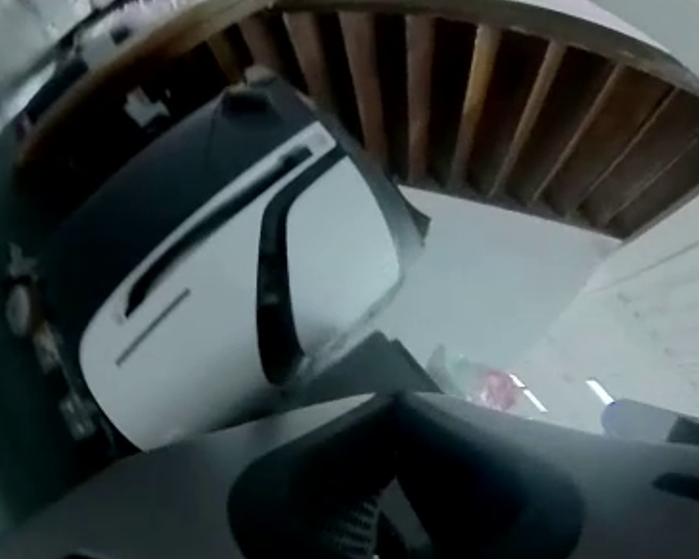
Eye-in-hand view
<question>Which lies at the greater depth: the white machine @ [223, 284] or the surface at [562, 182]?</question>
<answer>That would be the surface at [562, 182].</answer>
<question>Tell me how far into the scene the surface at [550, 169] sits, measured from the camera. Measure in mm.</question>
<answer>Approximately 1383 millimeters.</answer>
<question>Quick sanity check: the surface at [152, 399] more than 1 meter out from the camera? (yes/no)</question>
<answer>no</answer>
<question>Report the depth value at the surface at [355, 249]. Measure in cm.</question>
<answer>About 63.5 centimeters from the camera.</answer>
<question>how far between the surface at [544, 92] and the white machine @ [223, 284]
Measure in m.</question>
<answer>I get 1.537 meters.</answer>
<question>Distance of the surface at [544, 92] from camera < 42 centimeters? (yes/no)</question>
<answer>no</answer>
